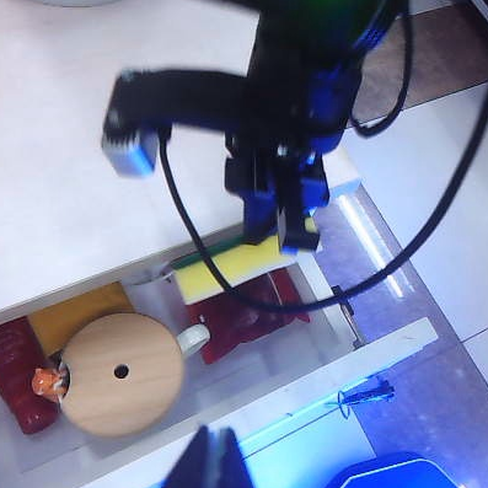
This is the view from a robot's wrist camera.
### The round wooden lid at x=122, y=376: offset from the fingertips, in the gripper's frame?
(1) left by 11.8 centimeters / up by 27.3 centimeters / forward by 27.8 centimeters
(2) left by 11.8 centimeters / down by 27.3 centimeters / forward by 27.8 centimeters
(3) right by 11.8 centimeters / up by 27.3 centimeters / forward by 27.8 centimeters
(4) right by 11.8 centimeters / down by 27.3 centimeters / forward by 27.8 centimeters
2

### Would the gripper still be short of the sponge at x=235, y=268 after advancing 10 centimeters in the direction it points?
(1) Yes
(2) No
1

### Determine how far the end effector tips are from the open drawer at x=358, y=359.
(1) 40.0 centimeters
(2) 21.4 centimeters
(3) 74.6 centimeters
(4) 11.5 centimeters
1

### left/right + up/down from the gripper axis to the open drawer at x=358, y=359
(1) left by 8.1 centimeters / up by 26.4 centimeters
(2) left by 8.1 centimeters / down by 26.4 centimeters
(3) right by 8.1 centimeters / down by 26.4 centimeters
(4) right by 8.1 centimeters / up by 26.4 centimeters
3

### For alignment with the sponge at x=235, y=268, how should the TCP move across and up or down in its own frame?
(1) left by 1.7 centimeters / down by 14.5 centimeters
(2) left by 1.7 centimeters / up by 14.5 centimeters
1

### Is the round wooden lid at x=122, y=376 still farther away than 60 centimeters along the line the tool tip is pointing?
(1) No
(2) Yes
1

